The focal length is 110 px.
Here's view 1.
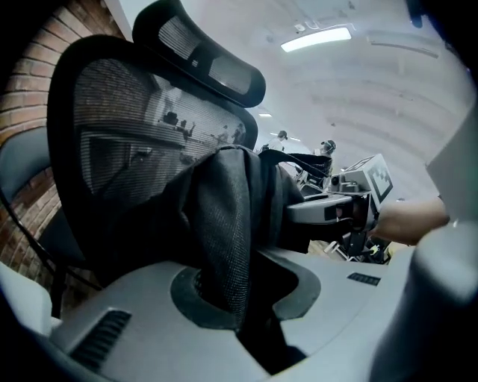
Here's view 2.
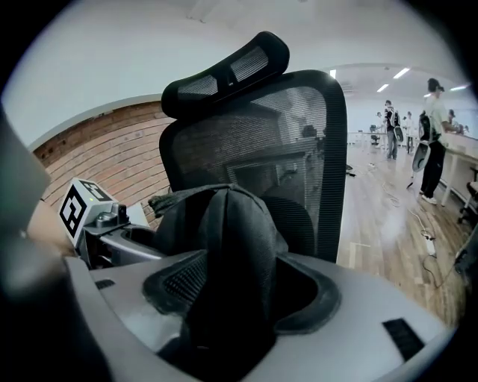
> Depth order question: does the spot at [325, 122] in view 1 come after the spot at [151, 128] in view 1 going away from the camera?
yes
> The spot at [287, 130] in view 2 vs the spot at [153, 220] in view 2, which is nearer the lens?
the spot at [287, 130] in view 2
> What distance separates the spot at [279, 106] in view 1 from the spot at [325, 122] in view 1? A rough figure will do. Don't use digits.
one hundred sixty-four centimetres
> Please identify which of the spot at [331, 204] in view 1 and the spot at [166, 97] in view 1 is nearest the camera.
the spot at [331, 204] in view 1
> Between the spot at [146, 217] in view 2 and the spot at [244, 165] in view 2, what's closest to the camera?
the spot at [244, 165] in view 2
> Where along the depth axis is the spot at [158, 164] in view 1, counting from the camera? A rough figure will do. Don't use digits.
nineteen centimetres
